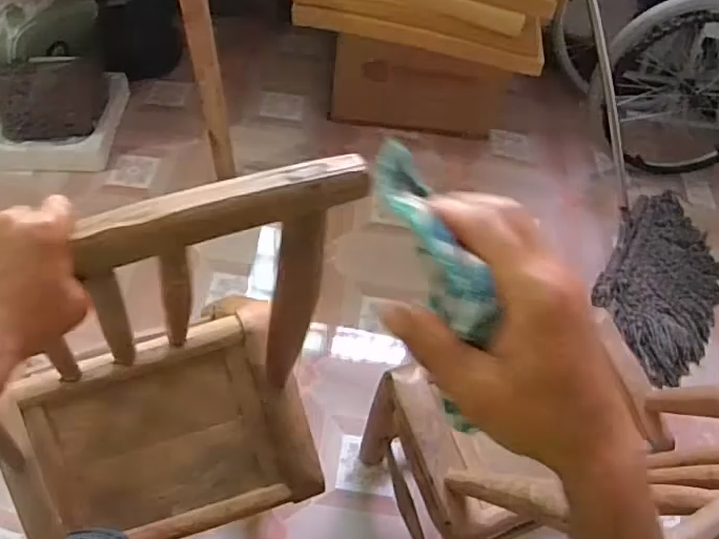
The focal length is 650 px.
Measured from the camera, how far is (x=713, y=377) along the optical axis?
1.379m

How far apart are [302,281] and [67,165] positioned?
3.583 feet

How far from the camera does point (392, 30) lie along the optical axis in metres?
1.250

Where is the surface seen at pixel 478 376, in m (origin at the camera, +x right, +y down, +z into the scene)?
(0.057, 0.049, 0.299)

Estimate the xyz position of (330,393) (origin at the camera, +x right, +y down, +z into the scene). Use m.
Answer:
(-0.050, 0.226, 1.170)

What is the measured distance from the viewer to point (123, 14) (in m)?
1.499

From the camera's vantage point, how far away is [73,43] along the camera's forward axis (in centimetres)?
130.3

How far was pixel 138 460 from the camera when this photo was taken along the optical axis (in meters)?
0.728

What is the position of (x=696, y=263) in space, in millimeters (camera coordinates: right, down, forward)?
(937, -28, 1610)

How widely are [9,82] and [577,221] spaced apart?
4.718ft

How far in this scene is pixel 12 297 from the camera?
0.331 metres

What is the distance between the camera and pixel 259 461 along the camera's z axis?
769 mm

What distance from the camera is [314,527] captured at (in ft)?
3.286

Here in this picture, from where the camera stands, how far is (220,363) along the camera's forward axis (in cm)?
75.9
